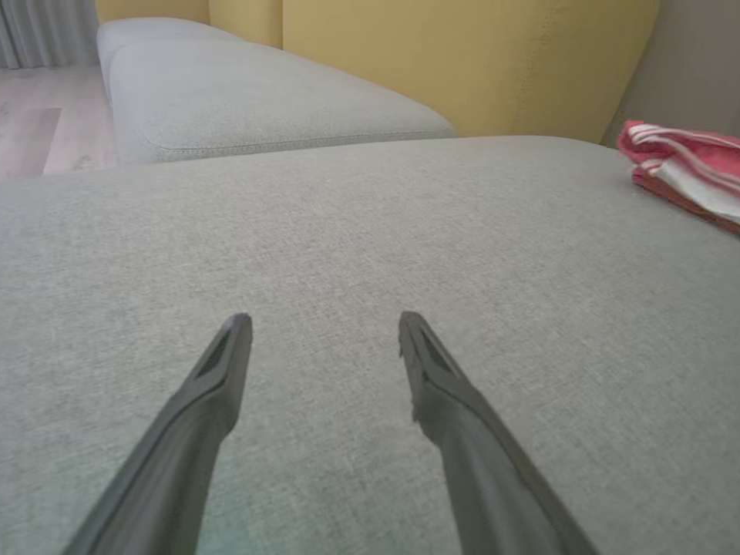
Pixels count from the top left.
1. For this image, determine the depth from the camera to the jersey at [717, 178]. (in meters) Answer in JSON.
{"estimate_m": 0.330}
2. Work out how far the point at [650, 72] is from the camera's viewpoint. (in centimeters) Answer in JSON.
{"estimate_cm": 78.9}
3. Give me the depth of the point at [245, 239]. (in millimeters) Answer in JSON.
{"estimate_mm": 206}
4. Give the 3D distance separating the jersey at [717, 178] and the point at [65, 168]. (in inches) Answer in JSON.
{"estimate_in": 61.4}
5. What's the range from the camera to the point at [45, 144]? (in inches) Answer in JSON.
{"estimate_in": 50.8}
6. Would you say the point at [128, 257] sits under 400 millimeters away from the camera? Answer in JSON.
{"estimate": true}
